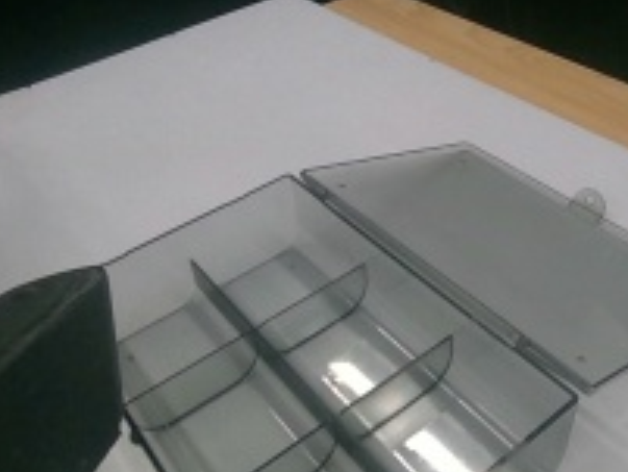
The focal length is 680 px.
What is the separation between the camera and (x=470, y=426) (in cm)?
26.8

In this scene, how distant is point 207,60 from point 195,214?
19.9 cm

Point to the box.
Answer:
[338, 386]

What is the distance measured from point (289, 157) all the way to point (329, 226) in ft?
0.386

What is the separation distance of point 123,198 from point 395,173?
164 mm

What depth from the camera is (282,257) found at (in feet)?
1.182

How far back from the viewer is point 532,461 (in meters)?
0.222

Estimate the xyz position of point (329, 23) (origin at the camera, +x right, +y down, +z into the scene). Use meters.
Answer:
(0.015, -0.183, 0.586)

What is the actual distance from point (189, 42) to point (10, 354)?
0.550 metres

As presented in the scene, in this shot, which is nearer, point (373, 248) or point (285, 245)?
point (373, 248)

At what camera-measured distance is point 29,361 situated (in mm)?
72

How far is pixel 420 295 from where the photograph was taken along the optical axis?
0.282m

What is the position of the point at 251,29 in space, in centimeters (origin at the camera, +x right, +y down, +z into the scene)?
(-5.2, -17.7, 59.2)

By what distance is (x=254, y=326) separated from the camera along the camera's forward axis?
0.961 feet

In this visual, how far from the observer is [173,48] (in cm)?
58.1

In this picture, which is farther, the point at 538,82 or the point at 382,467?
the point at 538,82

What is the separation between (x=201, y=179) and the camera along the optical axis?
42.6cm
